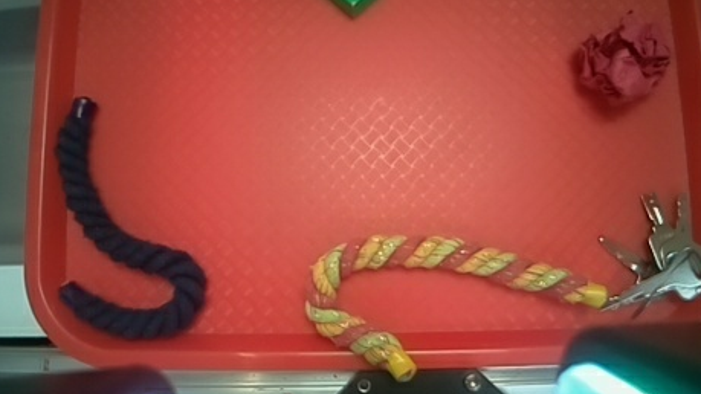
<question>Which way should a virtual pan shift the view, right or left, so that the red scrunchie drifts toward the centre?</question>
<answer>Right</answer>
<question>In pixel coordinates where y counts downward from the top row, which of the silver keys seen at column 659, row 261 or the red scrunchie has the smaller y value?</question>
<answer>The red scrunchie</answer>
